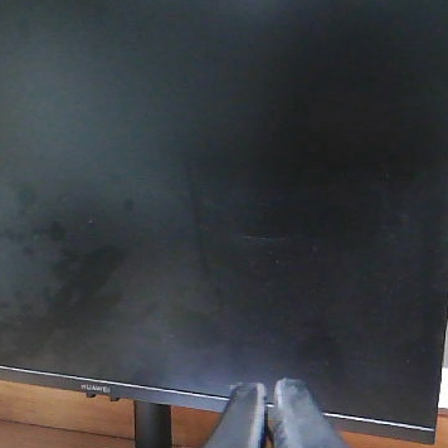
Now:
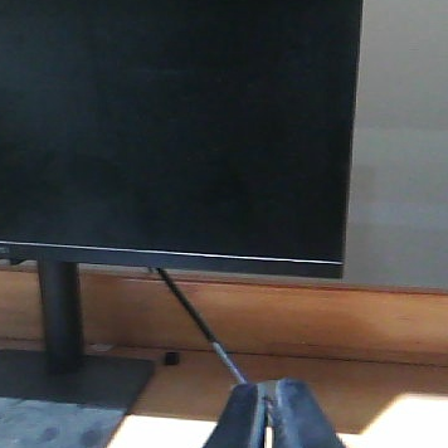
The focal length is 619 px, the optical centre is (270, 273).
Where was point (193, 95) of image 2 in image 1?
[289, 262]
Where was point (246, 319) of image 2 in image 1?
hidden
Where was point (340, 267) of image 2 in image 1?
[432, 434]
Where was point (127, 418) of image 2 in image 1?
out of view
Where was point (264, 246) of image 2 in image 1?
[355, 405]
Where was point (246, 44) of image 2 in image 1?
[343, 219]
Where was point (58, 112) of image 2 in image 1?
[161, 270]
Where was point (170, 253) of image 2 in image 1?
hidden
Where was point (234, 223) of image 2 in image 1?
[325, 381]
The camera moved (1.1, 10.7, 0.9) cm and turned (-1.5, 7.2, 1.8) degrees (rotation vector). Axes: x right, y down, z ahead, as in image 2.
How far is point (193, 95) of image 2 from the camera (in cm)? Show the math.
Same point in image 1: (289, 262)
Lens distortion: small
Corrected for the turn = (289, 262) rotated by (1.5, -7.2, -1.8) degrees = (210, 246)
Shift in y = 246 − 95 = 151 px
Pixels from centre = 246 − 273 = -27 px
Depth = (focal length × move down − pixels from centre × move ahead) ÷ shift = (619 × 10.7 − (-27) × 0.9) ÷ 151 = (6623.3 − (-24.3)) ÷ 151 = 6647.6 ÷ 151 = 44.0 cm
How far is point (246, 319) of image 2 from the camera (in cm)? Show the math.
Same point in image 1: hidden, so can't triangulate
Estimated depth ≈ 67.0 cm
